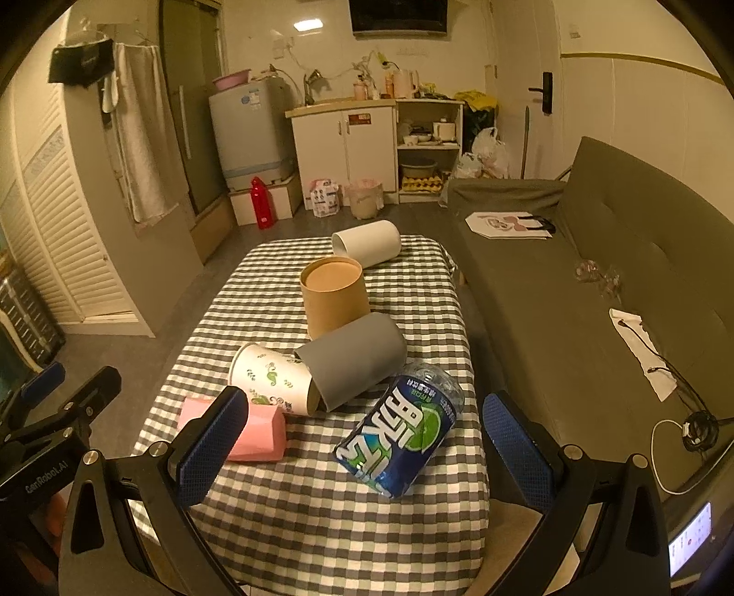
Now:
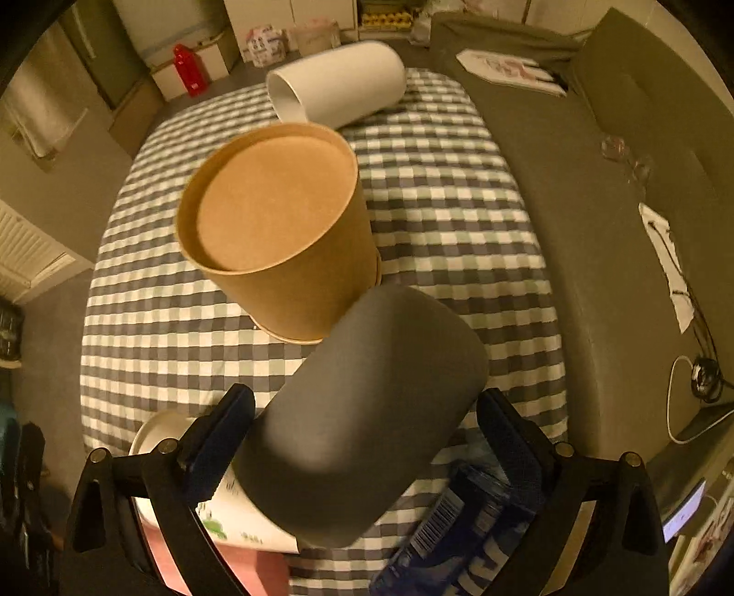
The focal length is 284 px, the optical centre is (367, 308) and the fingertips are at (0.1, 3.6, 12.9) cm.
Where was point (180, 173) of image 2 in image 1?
[276, 276]
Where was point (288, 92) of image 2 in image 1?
[342, 245]
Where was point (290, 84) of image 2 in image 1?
[343, 241]
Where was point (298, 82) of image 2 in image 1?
[346, 240]
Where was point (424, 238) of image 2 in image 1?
[396, 317]
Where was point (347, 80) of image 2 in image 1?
[369, 242]
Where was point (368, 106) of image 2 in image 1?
[380, 257]
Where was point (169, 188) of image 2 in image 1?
[269, 281]
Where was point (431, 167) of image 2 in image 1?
[407, 288]
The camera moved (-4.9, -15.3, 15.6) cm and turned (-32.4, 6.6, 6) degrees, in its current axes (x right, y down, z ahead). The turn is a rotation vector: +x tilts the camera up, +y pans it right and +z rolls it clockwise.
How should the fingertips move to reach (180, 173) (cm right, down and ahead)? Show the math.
Same point in image 1: (276, 276)
Lens distortion: too large to triangulate
Estimated depth ≈ 20.7 cm
Right of the camera ≈ -18.0 cm
Down from the camera ≈ -13.0 cm
Offset = (right, down, depth) − fingertips = (-18.0, -13.0, 20.7) − (0.1, 3.6, 12.9) = (-18.1, -16.6, 7.8) cm
Between the fingers? no
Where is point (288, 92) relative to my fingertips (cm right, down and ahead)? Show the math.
Same point in image 1: (342, 245)
Lens distortion: too large to triangulate
Estimated depth ≈ 18.5 cm
Right of the camera ≈ -6.8 cm
Down from the camera ≈ -18.6 cm
Offset = (right, down, depth) − fingertips = (-6.8, -18.6, 18.5) − (0.1, 3.6, 12.9) = (-6.9, -22.2, 5.6) cm
Between the fingers? no
